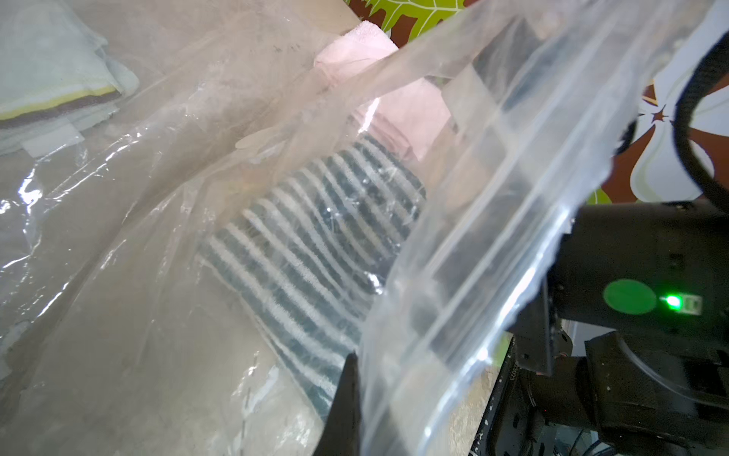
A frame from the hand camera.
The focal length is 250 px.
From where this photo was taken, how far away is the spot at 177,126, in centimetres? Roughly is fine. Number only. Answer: 25
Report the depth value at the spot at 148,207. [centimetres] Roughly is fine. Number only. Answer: 22
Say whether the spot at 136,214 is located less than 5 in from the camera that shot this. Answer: no
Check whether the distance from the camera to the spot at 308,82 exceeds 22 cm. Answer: yes
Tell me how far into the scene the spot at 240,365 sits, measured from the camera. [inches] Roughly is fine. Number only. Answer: 8
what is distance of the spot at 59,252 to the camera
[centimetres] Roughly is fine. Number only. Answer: 18
